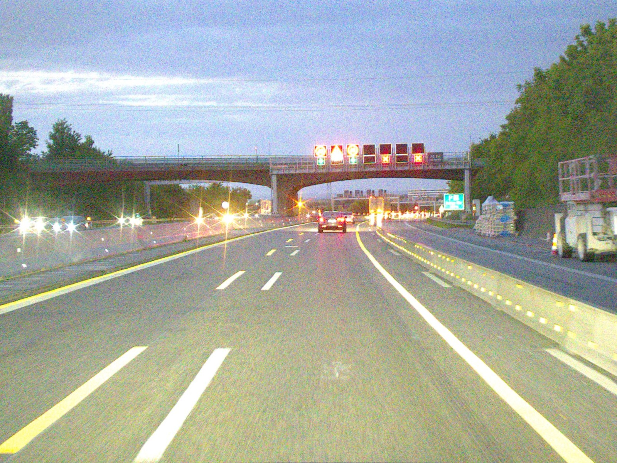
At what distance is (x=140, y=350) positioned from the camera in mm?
14085

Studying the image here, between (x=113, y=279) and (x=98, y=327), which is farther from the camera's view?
(x=113, y=279)

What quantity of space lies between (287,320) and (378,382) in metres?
6.24

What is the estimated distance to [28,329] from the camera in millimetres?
16533

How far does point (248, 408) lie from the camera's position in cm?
1014

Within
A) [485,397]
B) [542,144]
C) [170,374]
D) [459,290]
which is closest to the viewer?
[485,397]

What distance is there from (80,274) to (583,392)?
18624 mm

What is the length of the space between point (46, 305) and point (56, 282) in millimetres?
4848

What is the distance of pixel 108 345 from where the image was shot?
14.7 m

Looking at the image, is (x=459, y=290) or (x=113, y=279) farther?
(x=113, y=279)

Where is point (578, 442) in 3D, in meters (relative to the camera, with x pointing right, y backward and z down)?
(1.77, -8.65, 1.38)

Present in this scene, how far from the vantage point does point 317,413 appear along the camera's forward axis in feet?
32.5

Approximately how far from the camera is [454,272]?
27.4 meters

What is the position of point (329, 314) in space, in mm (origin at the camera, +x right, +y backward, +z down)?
(304, -19162, 1191)

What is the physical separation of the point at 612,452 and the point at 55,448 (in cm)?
353

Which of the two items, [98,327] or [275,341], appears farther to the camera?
[98,327]

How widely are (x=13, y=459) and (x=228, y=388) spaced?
3392 mm

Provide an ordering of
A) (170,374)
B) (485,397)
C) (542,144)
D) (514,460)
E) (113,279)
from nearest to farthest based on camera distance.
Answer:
1. (514,460)
2. (485,397)
3. (170,374)
4. (113,279)
5. (542,144)

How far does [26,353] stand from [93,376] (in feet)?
6.86

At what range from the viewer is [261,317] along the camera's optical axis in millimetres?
18630

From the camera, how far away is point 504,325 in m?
17.2

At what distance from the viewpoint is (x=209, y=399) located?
1067cm

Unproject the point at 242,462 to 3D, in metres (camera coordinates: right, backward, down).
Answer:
(-0.40, -8.03, 1.39)
